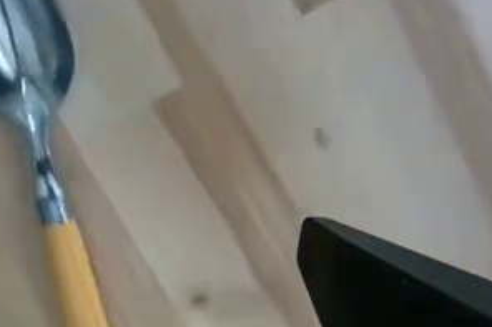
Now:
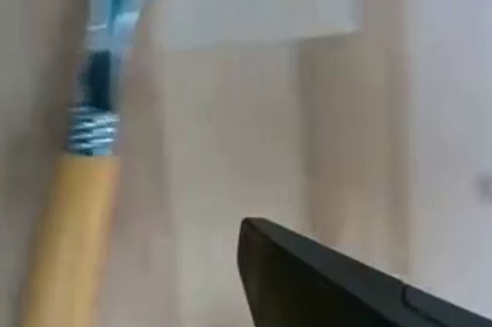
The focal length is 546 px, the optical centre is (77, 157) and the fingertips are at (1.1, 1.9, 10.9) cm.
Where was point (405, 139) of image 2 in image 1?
[251, 133]
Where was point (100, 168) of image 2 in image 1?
[70, 229]
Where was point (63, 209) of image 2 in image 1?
[59, 260]
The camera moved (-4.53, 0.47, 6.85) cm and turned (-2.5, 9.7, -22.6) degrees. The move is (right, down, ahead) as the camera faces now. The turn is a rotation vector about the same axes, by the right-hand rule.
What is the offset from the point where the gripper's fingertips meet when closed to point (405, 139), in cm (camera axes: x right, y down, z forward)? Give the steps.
In image 1: (251, 133)
Lens distortion: small
With the camera's turn undone = (251, 133) rotated by (2.5, -9.7, 22.6) degrees = (156, 160)
Disparity in x = 156 − 405 = -249 px
Pixels from centre = 156 − 77 = 79 px
Depth = (focal length × move right − pixels from centre × move ahead) ÷ disparity = (546 × (-4.53) − 79 × 6.85) ÷ (-249) = (-2473.38 − 541.15) ÷ (-249) = -3014.53 ÷ (-249) = 12.1 cm
Right of the camera = (x − centre x) × depth ÷ focal length = (405 − 77) × 12.1 ÷ 546 = 7.3 cm
Down from the camera = (y − centre y) × depth ÷ focal length = (139 − 157) × 12.1 ÷ 546 = -0.4 cm
Offset = (right, down, depth) − fingertips = (7.3, -0.4, 12.1) − (1.1, 1.9, 10.9) = (6.2, -2.3, 1.2) cm
Between the fingers? no
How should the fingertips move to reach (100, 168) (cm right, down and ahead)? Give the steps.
In image 1: (70, 229)
Lens distortion: small
With the camera's turn undone = (70, 229) rotated by (2.5, -9.7, 22.6) degrees = (-44, 180)
Disparity in x = -44 − 100 = -144 px
Pixels from centre = -44 − 77 = -121 px
Depth = (focal length × move right − pixels from centre × move ahead) ÷ disparity = (546 × (-4.53) − (-121) × 6.85) ÷ (-144) = (-2473.38 − (-828.85)) ÷ (-144) = -1644.53 ÷ (-144) = 11.4 cm
Right of the camera = (x − centre x) × depth ÷ focal length = (100 − 77) × 11.4 ÷ 546 = 0.5 cm
Down from the camera = (y − centre y) × depth ÷ focal length = (168 − 157) × 11.4 ÷ 546 = 0.2 cm
Offset = (right, down, depth) − fingertips = (0.5, 0.2, 11.4) − (1.1, 1.9, 10.9) = (-0.6, -1.7, 0.5) cm
Between the fingers? maybe
